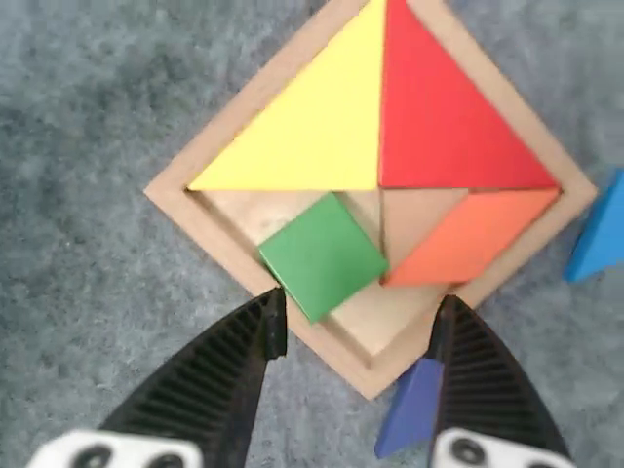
Input: what is distance of the yellow triangle located at (312, 136) to the camera
Round it. Answer in a sentence.
Output: The depth is 0.16 meters.
Input: Could you estimate how far the green square located at (322, 256) is from the camera? Round it. Tell me briefly.
Output: Maybe 0.17 meters.
Input: Measure the straight-line distance from the surface at (392, 69) to the surface at (401, 313). Round it. Tell me briefly.
Output: ~0.09 meters
